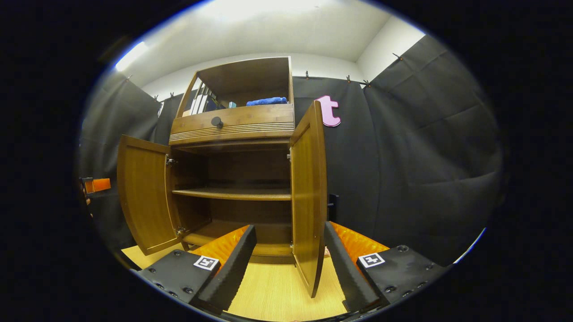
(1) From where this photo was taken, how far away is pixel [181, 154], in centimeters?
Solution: About 58.7 cm.
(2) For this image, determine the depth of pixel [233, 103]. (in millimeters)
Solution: Roughly 814 mm.
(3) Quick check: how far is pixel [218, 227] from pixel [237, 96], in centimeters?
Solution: It's about 105.4 cm.
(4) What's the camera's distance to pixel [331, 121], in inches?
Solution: It's 40.8 in away.
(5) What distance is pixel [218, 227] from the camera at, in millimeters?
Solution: Roughly 758 mm from the viewpoint.
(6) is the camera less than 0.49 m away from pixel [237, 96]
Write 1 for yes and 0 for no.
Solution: 0
